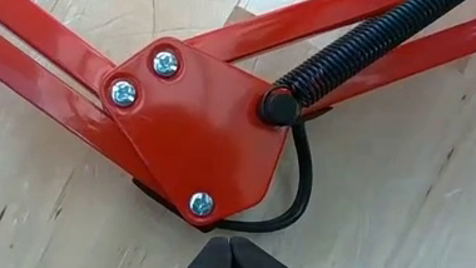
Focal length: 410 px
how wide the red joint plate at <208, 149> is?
roughly 4.0 centimeters
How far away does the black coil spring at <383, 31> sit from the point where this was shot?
Estimated at 11.1 centimeters.
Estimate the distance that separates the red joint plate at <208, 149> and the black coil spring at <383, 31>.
I get 5.8 centimeters.
